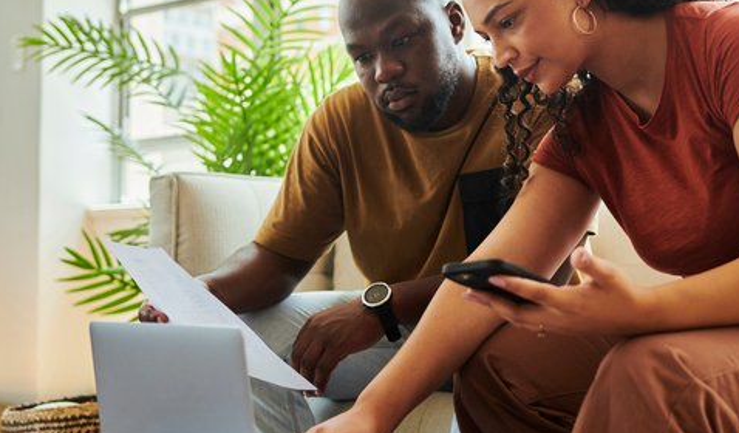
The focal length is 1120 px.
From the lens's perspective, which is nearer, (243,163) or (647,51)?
(647,51)

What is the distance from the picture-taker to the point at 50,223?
4.25m

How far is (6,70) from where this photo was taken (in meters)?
4.39

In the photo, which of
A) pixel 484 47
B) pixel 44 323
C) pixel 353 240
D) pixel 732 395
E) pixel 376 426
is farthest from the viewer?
pixel 44 323

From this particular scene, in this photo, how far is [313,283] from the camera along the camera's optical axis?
2.66m

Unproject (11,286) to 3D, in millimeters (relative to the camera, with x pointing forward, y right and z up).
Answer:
(4320, -1343, -264)

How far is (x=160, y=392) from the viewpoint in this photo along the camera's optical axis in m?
1.05

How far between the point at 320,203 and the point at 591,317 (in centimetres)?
112

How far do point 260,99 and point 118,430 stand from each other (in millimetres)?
1897

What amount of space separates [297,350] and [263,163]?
1.18 meters

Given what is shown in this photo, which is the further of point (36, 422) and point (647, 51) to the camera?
point (36, 422)

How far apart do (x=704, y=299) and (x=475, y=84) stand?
1.06 m

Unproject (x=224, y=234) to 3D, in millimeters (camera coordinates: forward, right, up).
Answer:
(2342, -298, -36)

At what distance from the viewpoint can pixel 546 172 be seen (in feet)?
4.67

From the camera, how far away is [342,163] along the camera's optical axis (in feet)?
6.75

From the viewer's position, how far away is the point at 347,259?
2593mm

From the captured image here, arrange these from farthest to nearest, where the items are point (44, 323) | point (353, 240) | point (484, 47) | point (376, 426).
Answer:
point (44, 323) → point (484, 47) → point (353, 240) → point (376, 426)

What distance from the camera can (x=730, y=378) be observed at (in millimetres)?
952

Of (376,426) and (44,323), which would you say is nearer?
(376,426)

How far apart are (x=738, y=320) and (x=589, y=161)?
392mm

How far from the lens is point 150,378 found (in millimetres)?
1062

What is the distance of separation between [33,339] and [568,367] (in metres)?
3.23

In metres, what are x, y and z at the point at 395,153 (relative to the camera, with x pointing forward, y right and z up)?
(2.03, 0.05, 0.11)
